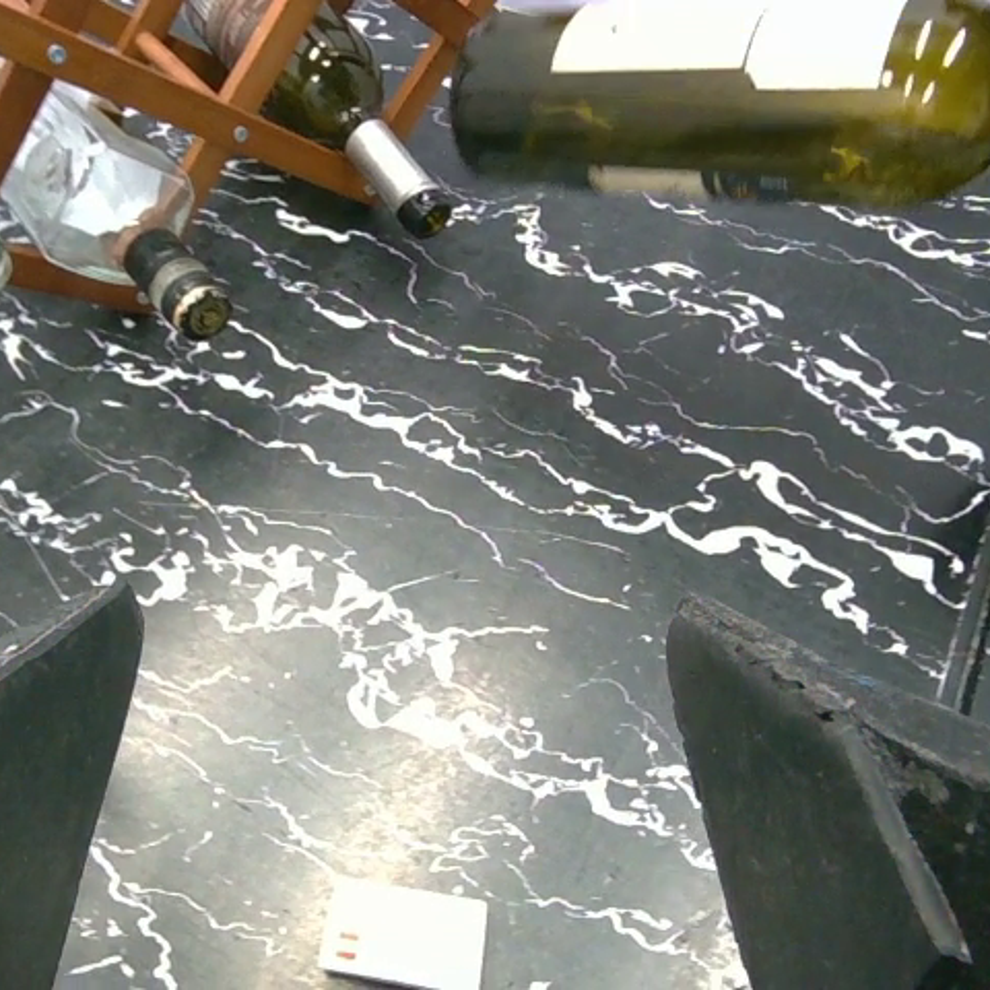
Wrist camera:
### A horizontal scan of the image sees the dark green wine bottle at <830, 102> before the black cap at <423, 215>. At which edge, right or left, does the scan finish?
Left

### Right or left: which direction should I push the dark green wine bottle at <830, 102> to widen its gap from the photo's centre line?
Right

